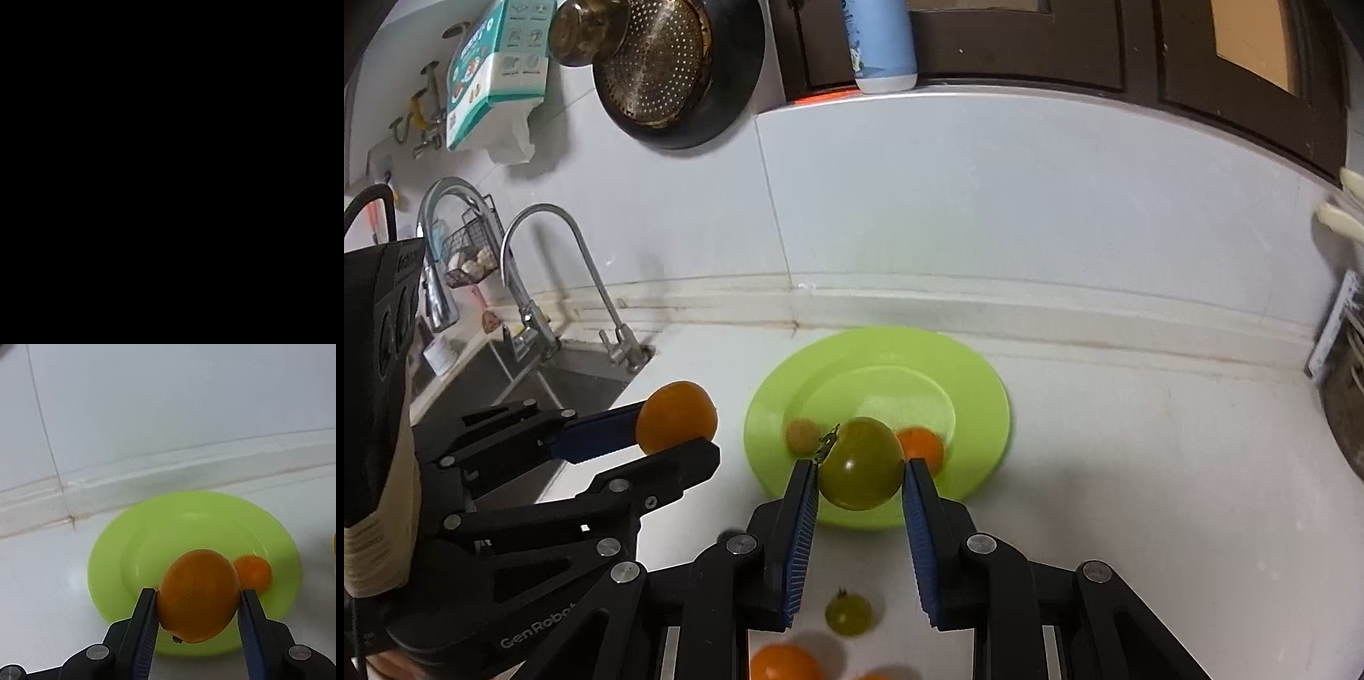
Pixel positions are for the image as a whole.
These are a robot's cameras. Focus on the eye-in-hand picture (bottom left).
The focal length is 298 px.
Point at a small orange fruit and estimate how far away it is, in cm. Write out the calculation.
Pixel: (253, 573)
Edge pixels: (248, 554), (260, 593)
Size in pixels = √((260 - 248)² + (593 - 554)²) = 41 px
Actual size ≈ 3.8 cm
Depth = focal length × actual size / size in pixels = 298 × 3.8 / 41 = 27.6 cm
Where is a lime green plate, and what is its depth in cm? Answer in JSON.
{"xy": [153, 542], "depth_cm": 33.5}
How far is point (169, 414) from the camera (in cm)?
34.9
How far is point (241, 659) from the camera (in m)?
0.24
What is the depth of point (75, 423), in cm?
31.3
